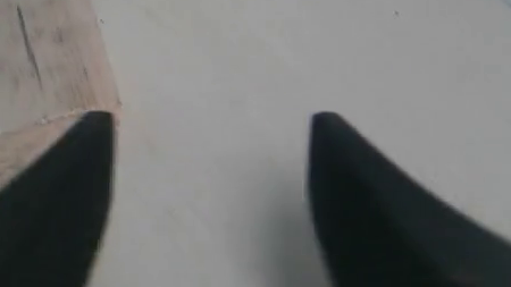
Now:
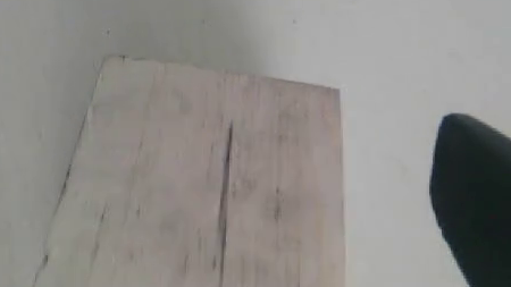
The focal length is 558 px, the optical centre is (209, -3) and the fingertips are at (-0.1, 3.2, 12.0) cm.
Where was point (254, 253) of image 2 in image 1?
[54, 62]
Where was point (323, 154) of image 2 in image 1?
[77, 0]
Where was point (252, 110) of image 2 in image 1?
out of view
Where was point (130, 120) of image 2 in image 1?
out of view
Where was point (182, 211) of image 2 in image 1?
[4, 59]
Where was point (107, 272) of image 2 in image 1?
out of view
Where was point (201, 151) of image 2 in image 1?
[3, 26]
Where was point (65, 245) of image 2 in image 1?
out of view
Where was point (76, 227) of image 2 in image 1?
out of view
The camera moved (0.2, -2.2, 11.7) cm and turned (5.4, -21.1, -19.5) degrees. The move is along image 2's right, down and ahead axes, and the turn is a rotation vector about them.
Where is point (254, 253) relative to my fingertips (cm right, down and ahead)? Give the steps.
In image 1: (54, 62)
Lens distortion: small
With the camera's turn undone = (54, 62) rotated by (-5.4, 21.1, 19.5) degrees = (238, 92)
Parallax in y = 92 - 253 = -161 px
Pixels from centre = 92 - (-3) = 95 px
Depth = (focal length * move down - pixels from centre * move ahead) / parallax = (558 * (-2.2) - 95 * 11.7) / (-161) = (-1227.6 - 1111.5) / (-161) = -2339.1 / (-161) = 14.5 cm
Right of the camera = (x - centre x) * depth / focal length = (254 - 209) * 14.5 / 558 = 1.2 cm
Down from the camera = (y - centre y) * depth / focal length = (253 - (-3)) * 14.5 / 558 = 6.7 cm
From the fingertips = (right, down, depth) - fingertips = (1.2, 6.7, 14.5) - (-0.1, 3.2, 12.0) = (1.3, 3.5, 2.5) cm
Between the fingers? no
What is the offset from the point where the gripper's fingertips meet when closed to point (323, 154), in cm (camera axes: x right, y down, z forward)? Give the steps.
In image 1: (77, 0)
Lens distortion: small
With the camera's turn undone = (77, 0) rotated by (-5.4, 21.1, 19.5) degrees = (279, 43)
Parallax in y = 43 - 154 = -111 px
Pixels from centre = 43 - (-3) = 46 px
Depth = (focal length * move down - pixels from centre * move ahead) / parallax = (558 * (-2.2) - 46 * 11.7) / (-111) = (-1227.6 - 538.2) / (-111) = -1765.8 / (-111) = 15.9 cm
Right of the camera = (x - centre x) * depth / focal length = (323 - 209) * 15.9 / 558 = 3.2 cm
Down from the camera = (y - centre y) * depth / focal length = (154 - (-3)) * 15.9 / 558 = 4.5 cm
From the fingertips = (right, down, depth) - fingertips = (3.2, 4.5, 15.9) - (-0.1, 3.2, 12.0) = (3.3, 1.3, 3.9) cm
Between the fingers? no
